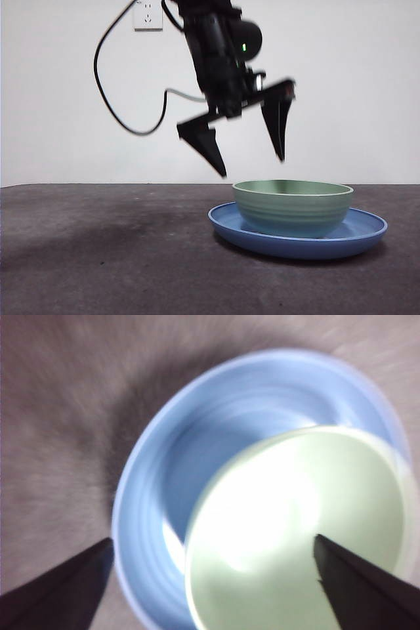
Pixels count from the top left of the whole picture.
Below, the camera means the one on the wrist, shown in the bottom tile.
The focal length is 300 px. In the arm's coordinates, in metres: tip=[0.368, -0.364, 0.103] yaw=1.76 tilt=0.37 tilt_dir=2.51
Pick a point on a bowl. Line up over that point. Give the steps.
Bowl: pixel (288, 538)
Spot straight below the gripper: (203, 527)
Error right in the picture ≈ 0.075 m
Error up in the picture ≈ -0.029 m
Picture right, in the arm's axes = (cos(yaw), sin(yaw)) = (cos(1.76), sin(1.76)) = (-0.188, 0.982)
Picture up, in the arm's axes = (-sin(yaw), cos(yaw)) = (-0.982, -0.188)
Move = error right × picture right + error up × picture up = 0.075 × (-0.188, 0.982) + (-0.029) × (-0.982, -0.188) = (0.014, 0.079) m
Target = tip + move = (0.368, -0.364) + (0.014, 0.079) = (0.382, -0.285) m
Distance to move = √(0.014² + 0.079²) = 0.080 m
Lined up before the move (within 0.02 m)? 0.080 ≥ 0.02, so no
